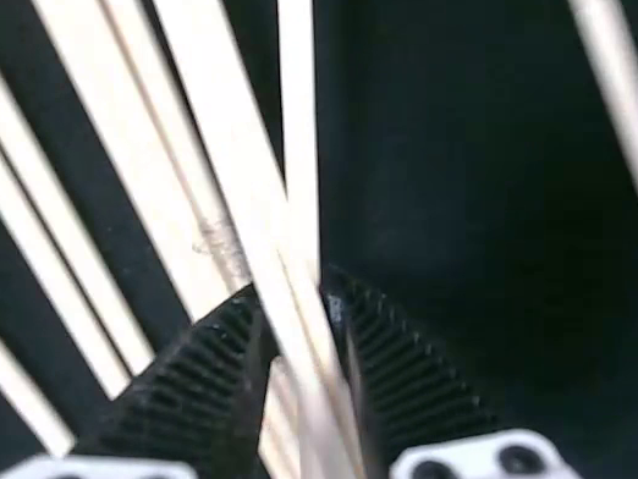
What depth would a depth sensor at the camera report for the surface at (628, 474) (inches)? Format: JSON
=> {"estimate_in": 6.8}
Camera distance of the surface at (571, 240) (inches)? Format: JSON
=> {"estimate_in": 5.7}
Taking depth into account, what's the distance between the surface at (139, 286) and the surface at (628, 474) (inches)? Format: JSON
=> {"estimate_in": 6.2}
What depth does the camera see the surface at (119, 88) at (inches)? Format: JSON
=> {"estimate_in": 4.8}
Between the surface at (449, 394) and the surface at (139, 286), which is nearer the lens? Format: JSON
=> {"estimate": "surface at (449, 394)"}
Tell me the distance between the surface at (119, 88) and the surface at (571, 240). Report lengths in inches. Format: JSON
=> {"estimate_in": 4.6}
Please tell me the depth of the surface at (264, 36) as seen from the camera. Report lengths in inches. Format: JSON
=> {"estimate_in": 4.8}
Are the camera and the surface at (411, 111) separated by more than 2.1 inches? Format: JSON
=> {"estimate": true}
